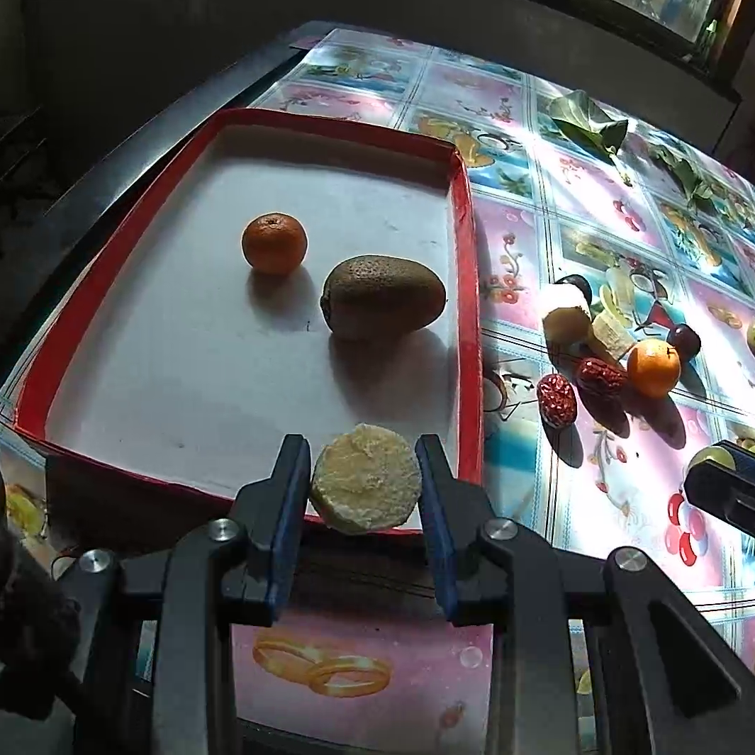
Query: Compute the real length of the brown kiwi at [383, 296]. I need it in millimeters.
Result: 61 millimeters
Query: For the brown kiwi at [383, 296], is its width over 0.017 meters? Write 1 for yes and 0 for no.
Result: 1
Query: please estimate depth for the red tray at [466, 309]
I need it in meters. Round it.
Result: 0.22 meters
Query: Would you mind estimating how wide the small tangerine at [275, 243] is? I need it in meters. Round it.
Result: 0.04 meters
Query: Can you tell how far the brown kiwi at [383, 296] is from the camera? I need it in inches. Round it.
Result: 8 inches
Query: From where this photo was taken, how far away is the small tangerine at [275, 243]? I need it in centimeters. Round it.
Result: 23 centimeters
